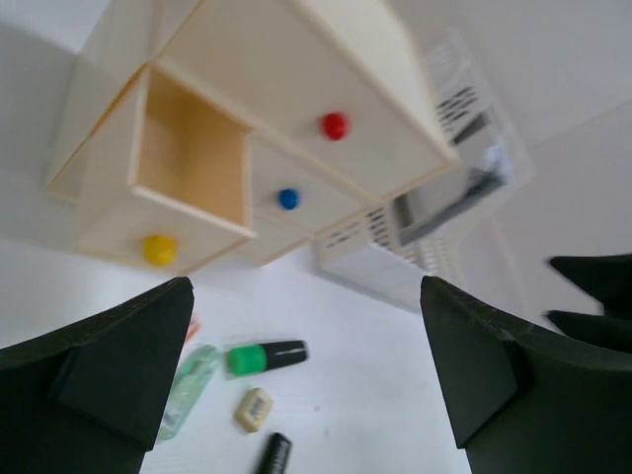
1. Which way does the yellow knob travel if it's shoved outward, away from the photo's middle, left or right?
left
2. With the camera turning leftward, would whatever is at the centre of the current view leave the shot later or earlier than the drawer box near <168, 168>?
earlier
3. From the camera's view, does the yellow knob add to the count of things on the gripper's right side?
no
